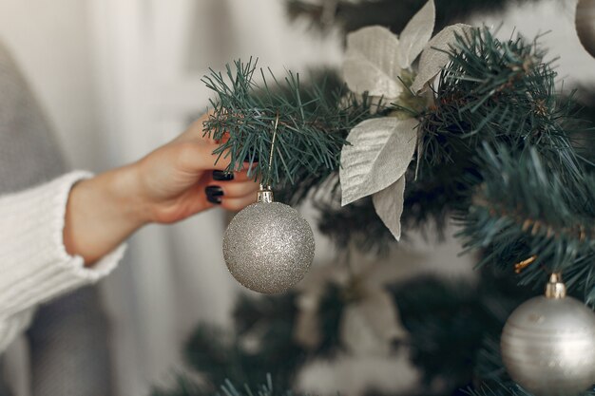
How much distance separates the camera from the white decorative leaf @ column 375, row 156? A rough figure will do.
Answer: The estimated depth of the white decorative leaf @ column 375, row 156 from the camera is 65 cm.
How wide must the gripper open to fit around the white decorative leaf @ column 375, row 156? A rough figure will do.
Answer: In reality, the white decorative leaf @ column 375, row 156 is 4 cm wide.
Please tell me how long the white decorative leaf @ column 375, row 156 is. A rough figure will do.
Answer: The real-world length of the white decorative leaf @ column 375, row 156 comes to approximately 7 cm.
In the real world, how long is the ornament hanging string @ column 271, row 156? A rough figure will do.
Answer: In the real world, the longest dimension of the ornament hanging string @ column 271, row 156 is about 5 cm.
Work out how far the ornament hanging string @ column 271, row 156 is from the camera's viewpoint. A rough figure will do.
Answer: The depth at the ornament hanging string @ column 271, row 156 is 63 cm.
